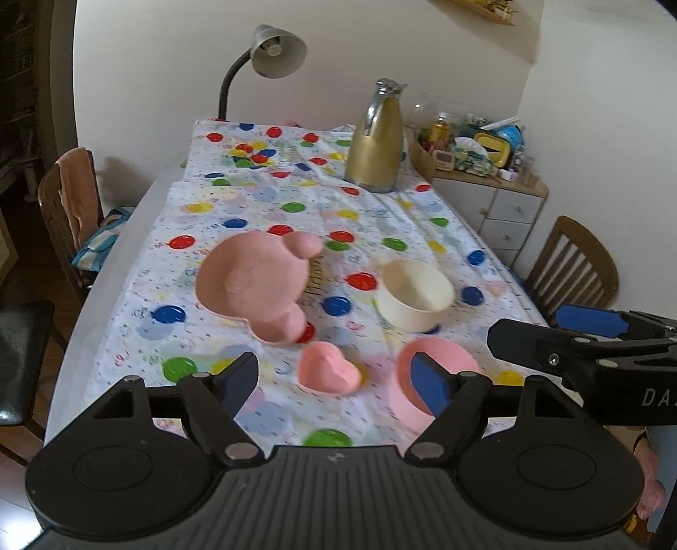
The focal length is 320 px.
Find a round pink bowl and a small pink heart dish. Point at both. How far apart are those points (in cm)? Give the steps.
Round pink bowl: pixel (457, 357), depth ≈ 36.6 cm
Small pink heart dish: pixel (328, 375), depth ≈ 37.2 cm
Gap across the image ≈ 16.1 cm
Depth gap = 37.2 − 36.6 = 0.6 cm
Total distance = √(gap across the image² + depth gap²) = √(16.1² + 0.6²) = 16.1 cm
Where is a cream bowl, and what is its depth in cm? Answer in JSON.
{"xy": [415, 294], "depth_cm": 50.6}
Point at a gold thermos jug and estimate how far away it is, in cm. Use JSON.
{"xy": [375, 140], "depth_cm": 70.9}
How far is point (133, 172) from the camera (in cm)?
100.0
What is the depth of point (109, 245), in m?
0.830
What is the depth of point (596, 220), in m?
0.861
